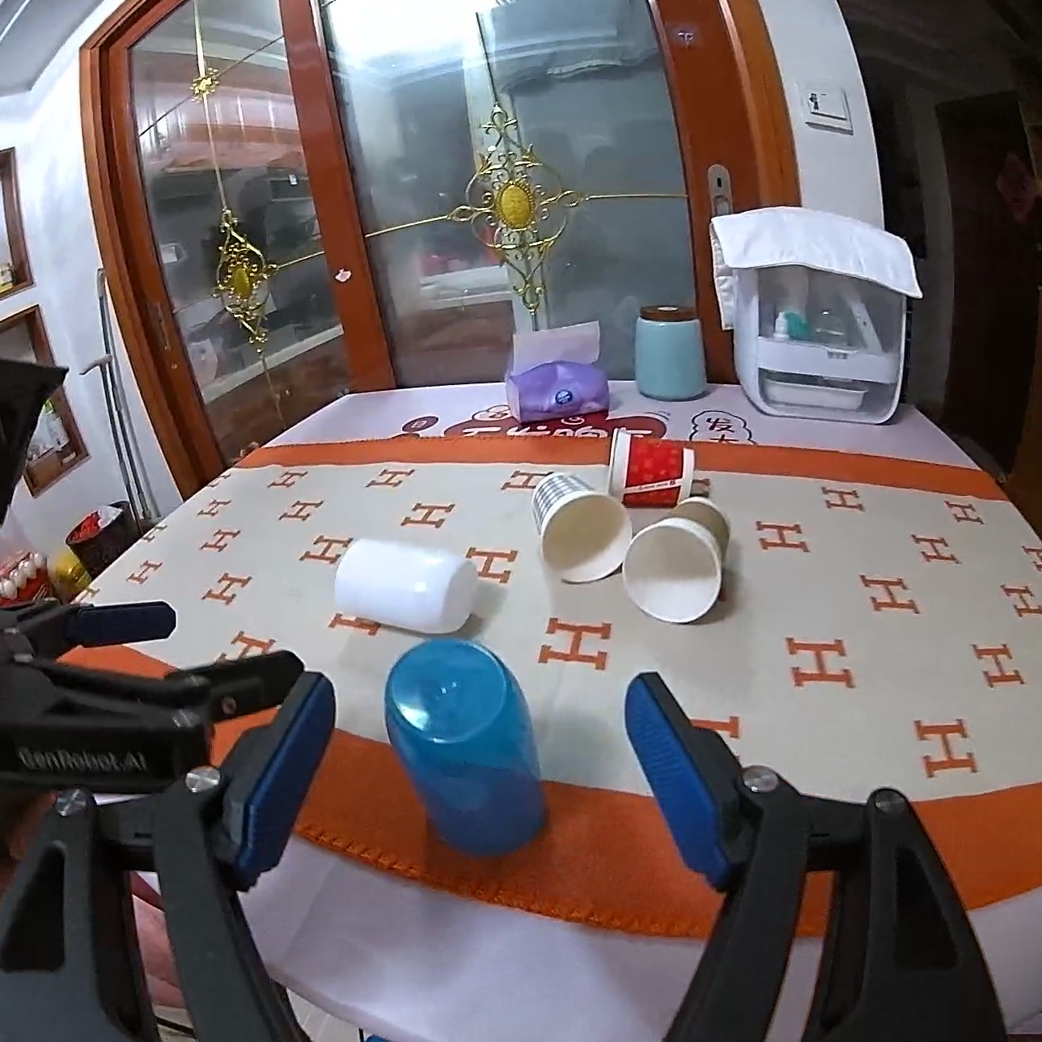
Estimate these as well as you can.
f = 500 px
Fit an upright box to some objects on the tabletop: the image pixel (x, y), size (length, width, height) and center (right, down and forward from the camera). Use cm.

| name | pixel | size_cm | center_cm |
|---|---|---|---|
| blue plastic cup | [458, 721] | [6.2, 5.3, 10.0] | [-2.0, 11.1, 20.6] |

